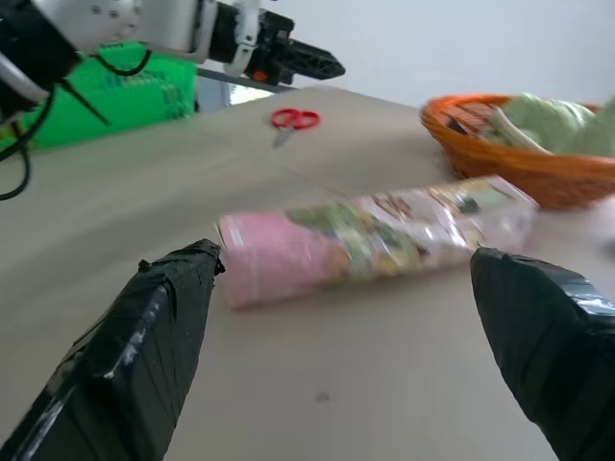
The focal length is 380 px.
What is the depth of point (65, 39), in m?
0.243
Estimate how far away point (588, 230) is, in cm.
33.8
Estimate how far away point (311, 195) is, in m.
0.404
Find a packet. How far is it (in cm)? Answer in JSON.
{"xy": [375, 235], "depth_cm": 26.4}
